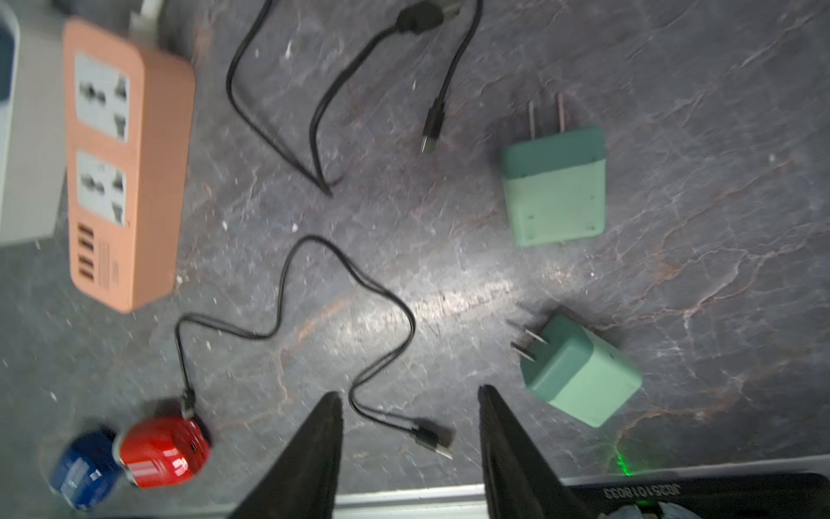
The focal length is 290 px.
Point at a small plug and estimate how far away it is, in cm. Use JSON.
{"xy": [425, 437], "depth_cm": 20.8}
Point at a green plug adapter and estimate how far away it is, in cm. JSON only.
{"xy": [551, 168], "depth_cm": 12.8}
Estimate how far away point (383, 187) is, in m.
0.172
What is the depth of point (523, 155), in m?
0.129
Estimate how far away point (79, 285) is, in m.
0.201
